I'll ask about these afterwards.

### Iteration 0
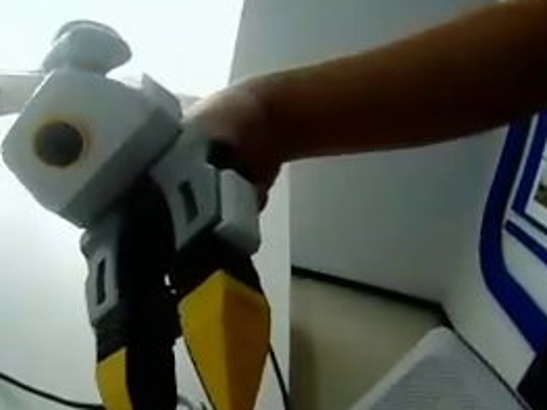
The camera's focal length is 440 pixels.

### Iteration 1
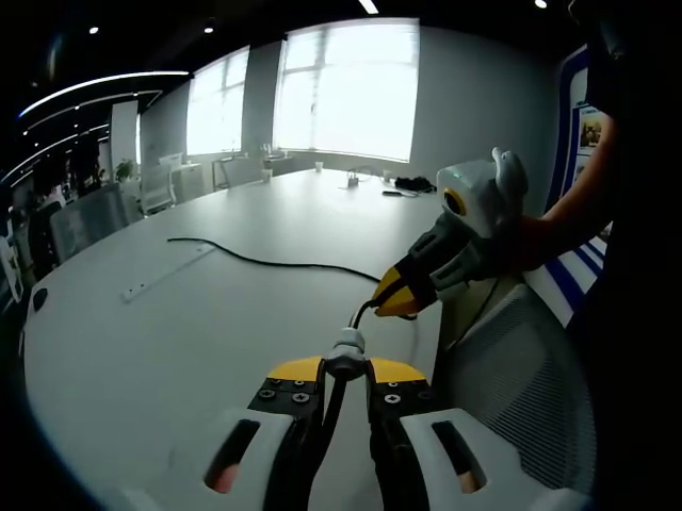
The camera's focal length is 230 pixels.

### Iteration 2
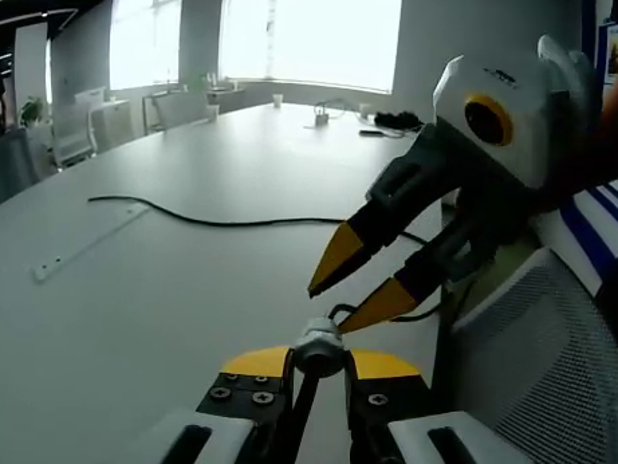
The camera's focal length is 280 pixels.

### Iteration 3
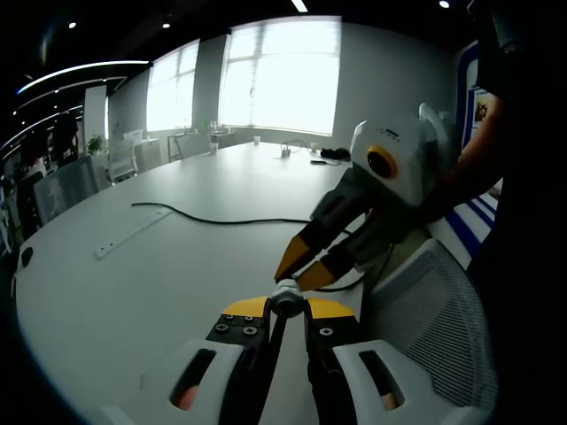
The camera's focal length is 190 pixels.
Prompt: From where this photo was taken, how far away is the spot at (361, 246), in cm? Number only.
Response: 16

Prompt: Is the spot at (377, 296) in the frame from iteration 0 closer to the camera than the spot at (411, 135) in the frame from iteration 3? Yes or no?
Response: no

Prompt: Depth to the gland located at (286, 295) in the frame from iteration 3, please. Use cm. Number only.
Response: 11

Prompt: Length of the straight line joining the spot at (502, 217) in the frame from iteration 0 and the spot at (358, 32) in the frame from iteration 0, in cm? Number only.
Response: 118

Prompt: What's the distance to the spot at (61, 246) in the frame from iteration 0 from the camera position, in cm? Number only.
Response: 59

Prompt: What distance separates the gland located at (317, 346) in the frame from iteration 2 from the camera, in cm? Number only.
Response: 11

